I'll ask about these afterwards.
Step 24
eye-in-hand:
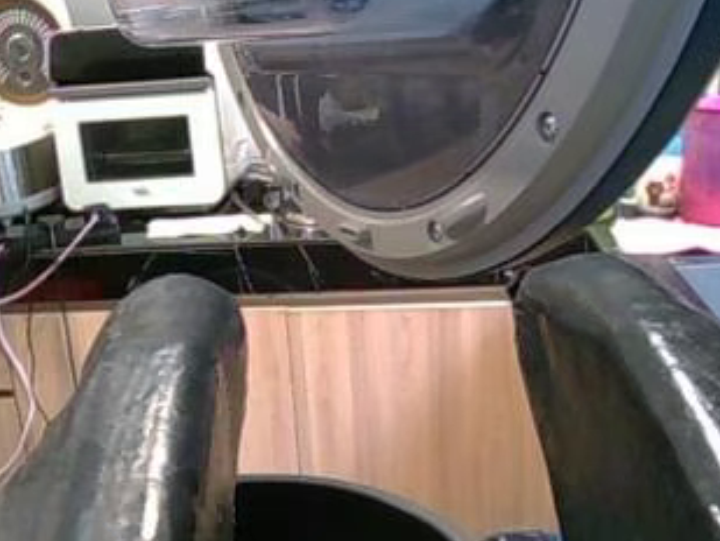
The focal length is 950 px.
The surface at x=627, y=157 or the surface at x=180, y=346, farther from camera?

Farther: the surface at x=627, y=157

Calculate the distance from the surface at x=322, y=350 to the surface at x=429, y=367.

It's about 139 millimeters.

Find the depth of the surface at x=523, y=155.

Looks like 338 millimeters.

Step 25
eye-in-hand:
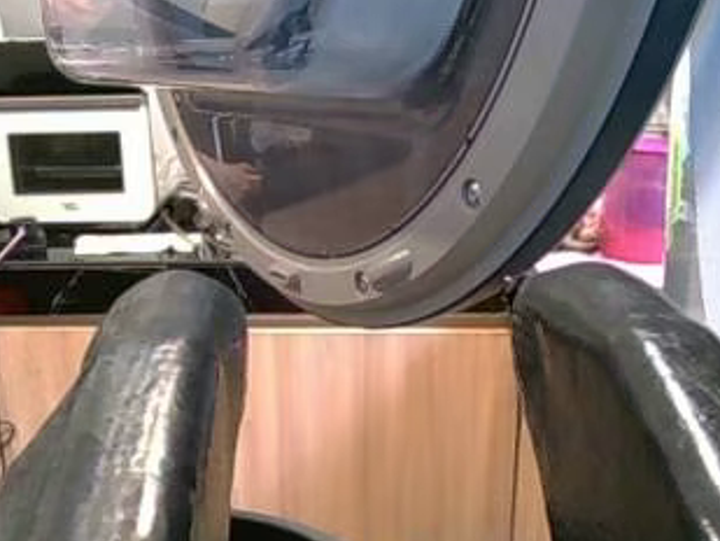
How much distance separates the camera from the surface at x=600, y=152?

Its depth is about 305 millimeters.

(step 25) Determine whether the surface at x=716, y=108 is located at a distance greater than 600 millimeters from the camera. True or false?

False.

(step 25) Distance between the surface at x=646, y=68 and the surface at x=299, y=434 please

Best guess: 965 millimeters.

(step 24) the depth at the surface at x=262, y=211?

About 1283 millimeters.

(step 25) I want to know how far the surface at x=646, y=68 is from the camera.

The surface at x=646, y=68 sits about 290 millimeters away.

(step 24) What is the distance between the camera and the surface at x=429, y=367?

1175 millimeters, roughly.

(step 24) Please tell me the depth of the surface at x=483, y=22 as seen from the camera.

About 331 millimeters from the camera.

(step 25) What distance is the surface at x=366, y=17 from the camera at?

Estimated at 321 millimeters.

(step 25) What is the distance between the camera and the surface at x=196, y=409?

Approximately 68 millimeters.

